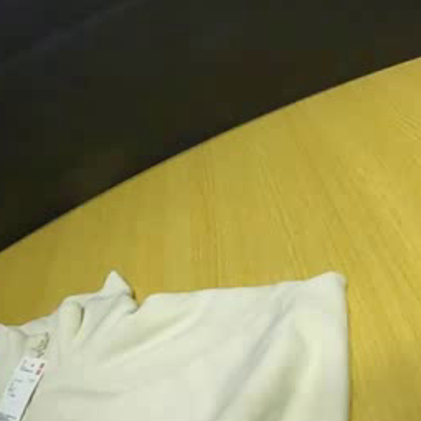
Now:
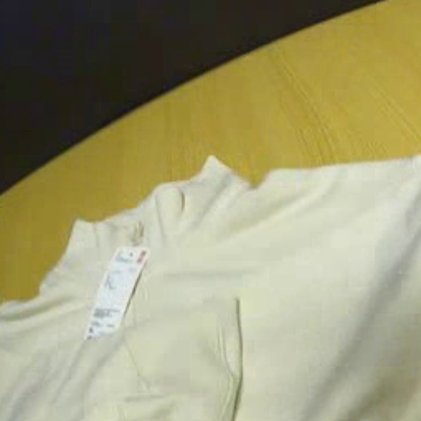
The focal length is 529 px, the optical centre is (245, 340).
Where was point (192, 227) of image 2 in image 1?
[83, 344]
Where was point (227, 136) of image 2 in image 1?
[139, 246]
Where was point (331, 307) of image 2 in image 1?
out of view
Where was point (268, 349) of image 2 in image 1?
out of view
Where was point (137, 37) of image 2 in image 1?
[67, 139]
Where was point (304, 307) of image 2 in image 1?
out of view
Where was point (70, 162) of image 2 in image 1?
[11, 256]
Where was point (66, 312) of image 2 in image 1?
out of view
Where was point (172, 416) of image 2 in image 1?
out of view
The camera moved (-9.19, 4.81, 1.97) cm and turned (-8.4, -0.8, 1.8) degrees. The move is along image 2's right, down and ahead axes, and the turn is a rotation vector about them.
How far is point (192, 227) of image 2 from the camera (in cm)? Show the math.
In image 1: (83, 344)
Lens distortion: too large to triangulate
Depth by eye ≈ 42.4 cm
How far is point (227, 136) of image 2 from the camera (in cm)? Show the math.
In image 1: (139, 246)
Lens distortion: too large to triangulate
Depth by eye ≈ 49.9 cm
